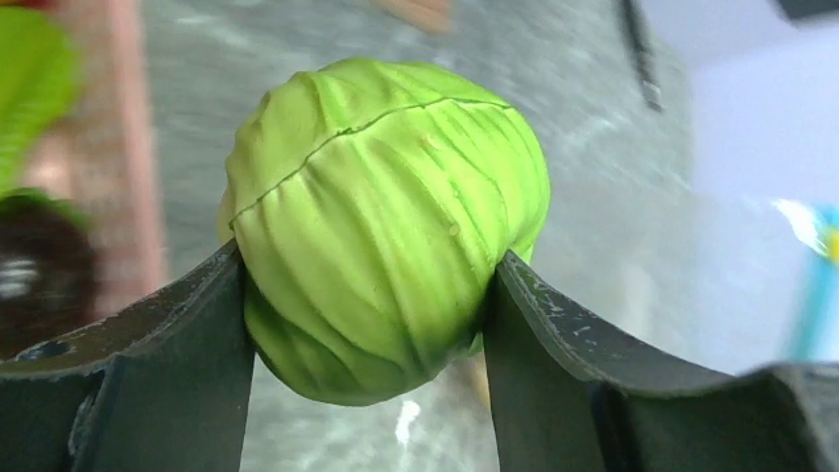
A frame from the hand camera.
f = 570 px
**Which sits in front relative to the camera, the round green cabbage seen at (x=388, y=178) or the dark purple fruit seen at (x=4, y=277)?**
The round green cabbage

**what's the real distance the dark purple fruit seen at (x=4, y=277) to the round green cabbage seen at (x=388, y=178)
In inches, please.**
6.9 in

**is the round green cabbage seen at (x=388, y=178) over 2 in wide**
Yes

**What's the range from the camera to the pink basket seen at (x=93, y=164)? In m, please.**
0.254 m

